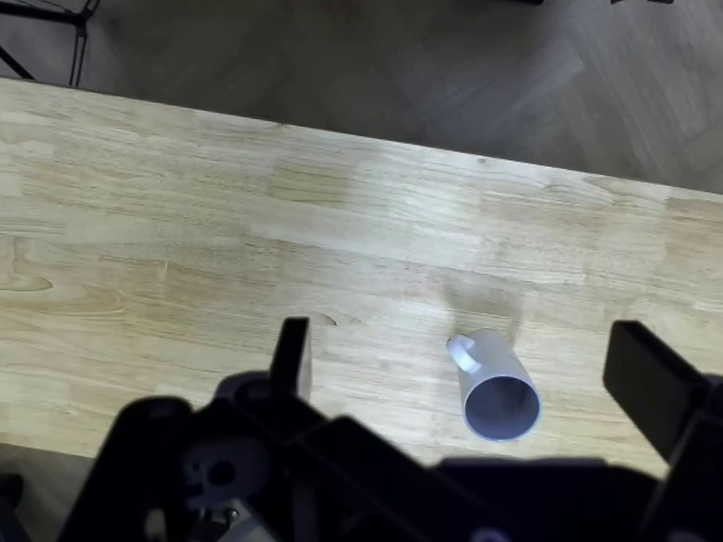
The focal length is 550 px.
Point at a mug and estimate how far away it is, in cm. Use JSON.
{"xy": [486, 360], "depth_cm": 61.4}
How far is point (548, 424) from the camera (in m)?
0.745
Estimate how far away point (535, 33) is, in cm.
121.4
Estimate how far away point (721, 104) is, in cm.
123.0
